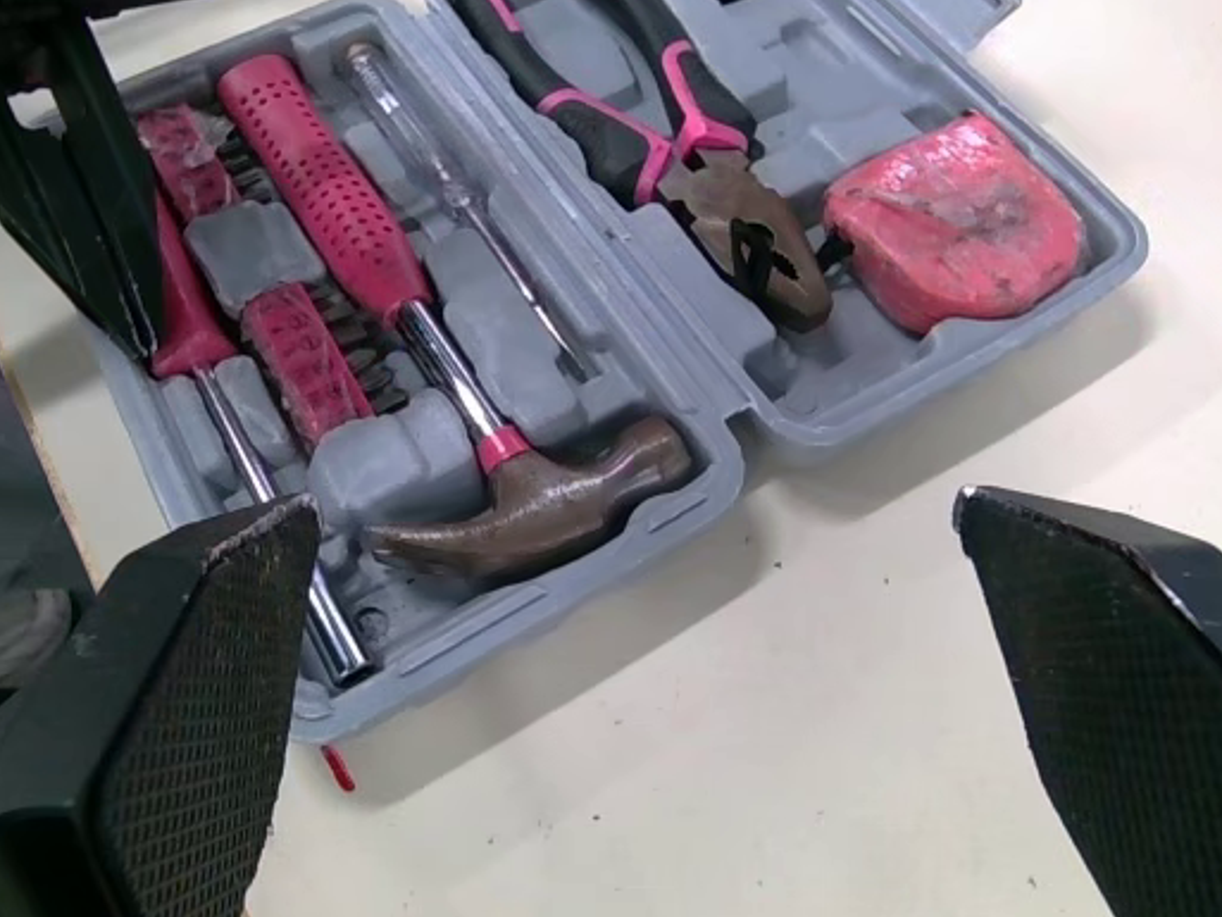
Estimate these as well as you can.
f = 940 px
| width of the pink perforated handle at 332,196 | 22mm |
| measured depth of the tool case | 278mm |
| the hammer at 549,515 vs the pink perforated handle at 332,196 nearer | the hammer |
